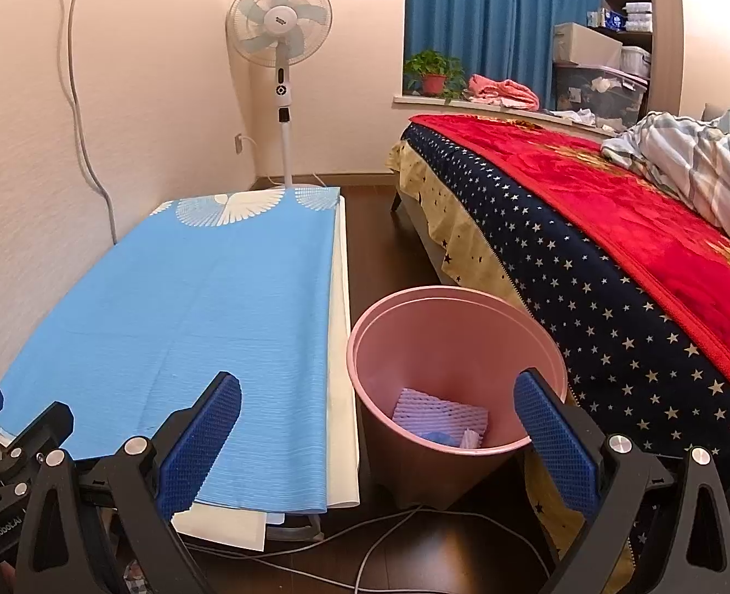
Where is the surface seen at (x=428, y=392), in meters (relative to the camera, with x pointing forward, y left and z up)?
(0.539, -0.105, -0.160)

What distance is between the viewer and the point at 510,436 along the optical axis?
16.07 inches

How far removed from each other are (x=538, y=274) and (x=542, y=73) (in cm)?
251.6

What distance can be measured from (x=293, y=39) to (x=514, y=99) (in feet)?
4.140

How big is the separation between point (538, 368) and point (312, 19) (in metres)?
1.468

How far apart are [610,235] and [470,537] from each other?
488mm

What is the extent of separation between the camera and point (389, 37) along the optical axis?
1329 mm

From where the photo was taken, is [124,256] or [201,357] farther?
[124,256]

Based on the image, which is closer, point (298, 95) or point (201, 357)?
point (201, 357)

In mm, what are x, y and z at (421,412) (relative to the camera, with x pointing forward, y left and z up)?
(496, -86, -178)

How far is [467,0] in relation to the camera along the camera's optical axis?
1615 mm

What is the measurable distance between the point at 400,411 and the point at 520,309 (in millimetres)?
237

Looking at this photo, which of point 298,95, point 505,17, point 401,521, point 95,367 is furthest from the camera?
point 505,17

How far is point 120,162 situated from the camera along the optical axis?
53.8cm

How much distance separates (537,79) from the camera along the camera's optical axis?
6.337 ft

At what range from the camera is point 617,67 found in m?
1.524

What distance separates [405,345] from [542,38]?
268.3 centimetres

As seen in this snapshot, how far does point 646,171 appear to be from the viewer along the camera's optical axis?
0.607 metres

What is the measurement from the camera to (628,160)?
0.671 metres

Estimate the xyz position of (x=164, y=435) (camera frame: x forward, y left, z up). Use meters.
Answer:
(0.072, 0.053, -0.037)

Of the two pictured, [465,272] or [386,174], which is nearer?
[465,272]

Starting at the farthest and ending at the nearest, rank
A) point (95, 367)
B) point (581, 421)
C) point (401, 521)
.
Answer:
1. point (401, 521)
2. point (95, 367)
3. point (581, 421)

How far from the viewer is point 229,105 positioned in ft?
3.887
